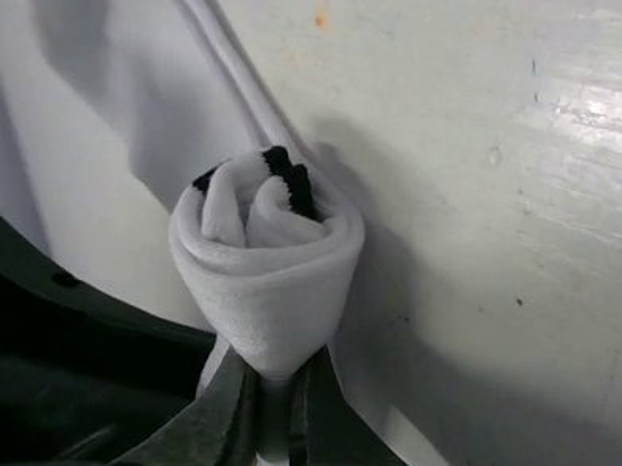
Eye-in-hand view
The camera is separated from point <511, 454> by 11.2 cm.
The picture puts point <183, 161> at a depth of 20.0 cm.
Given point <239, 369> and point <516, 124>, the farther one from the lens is point <239, 369>.
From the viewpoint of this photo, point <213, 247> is 11.7 cm away.
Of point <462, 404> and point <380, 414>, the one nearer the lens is point <462, 404>.
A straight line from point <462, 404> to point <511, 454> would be 1.3 cm long.
